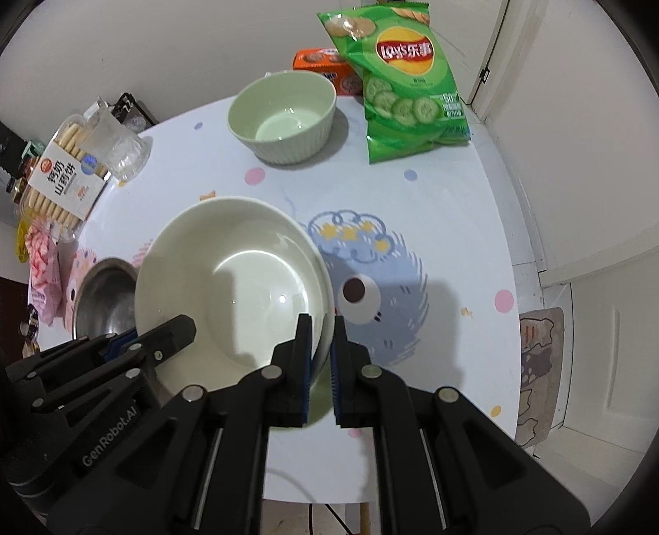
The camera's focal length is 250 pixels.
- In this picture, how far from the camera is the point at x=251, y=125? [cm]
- about 26.3 centimeters
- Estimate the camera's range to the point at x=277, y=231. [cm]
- about 14.0 centimeters
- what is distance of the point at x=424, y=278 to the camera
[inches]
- about 8.7 inches
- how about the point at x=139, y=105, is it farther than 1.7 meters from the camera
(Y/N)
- N
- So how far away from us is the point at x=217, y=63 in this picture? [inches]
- about 26.6 inches
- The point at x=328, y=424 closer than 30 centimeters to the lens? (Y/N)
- Y
